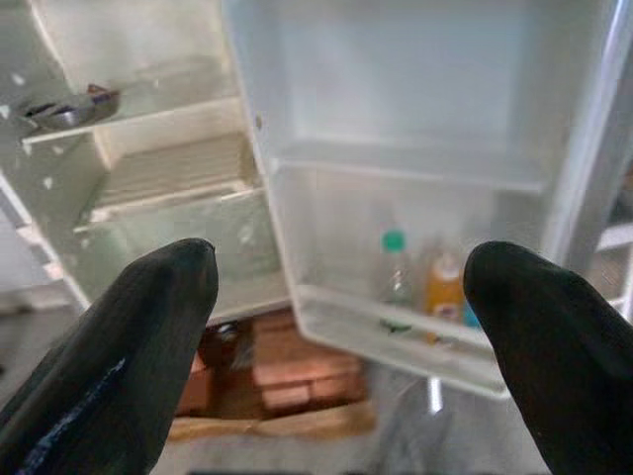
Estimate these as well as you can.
| measured depth of the spot at pixel (x=79, y=81) | 837 millimetres |
| viewer distance to the spot at pixel (x=193, y=318) | 87 millimetres |
| direct distance the spot at pixel (x=388, y=436)–the spot at pixel (x=193, y=318) | 869 millimetres |
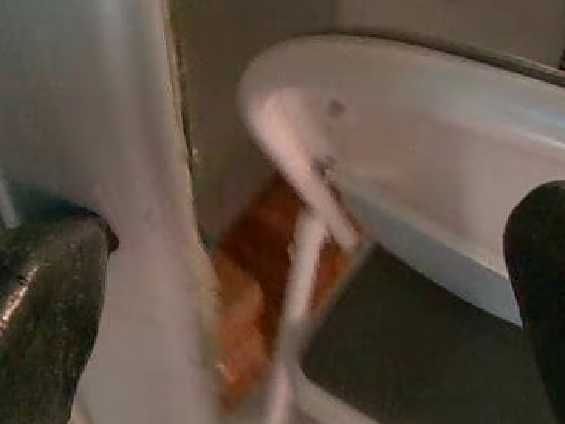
| measured depth of the spot at pixel (x=6, y=384) | 65 millimetres |
| viewer distance to the spot at pixel (x=101, y=2) | 83 millimetres |
| direct distance the spot at pixel (x=101, y=2)–the spot at pixel (x=138, y=314) | 67 millimetres |
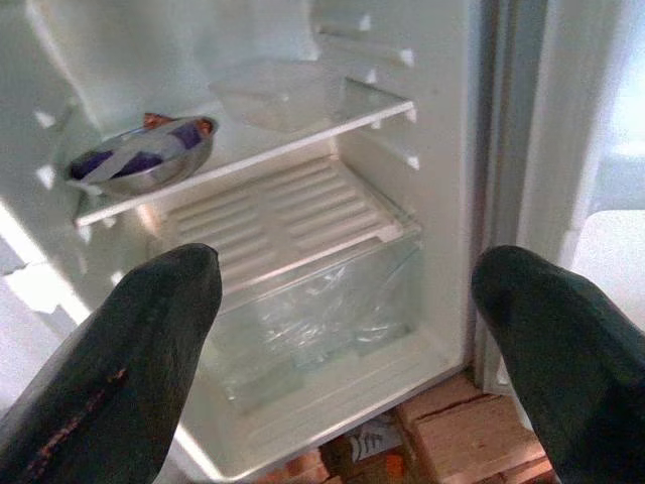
| measured depth of the spot at pixel (x=232, y=322) | 546 millimetres |
| viewer distance to the spot at pixel (x=586, y=388) | 65 millimetres |
| direct distance the spot at pixel (x=505, y=91)–the spot at pixel (x=439, y=49) | 83 millimetres |
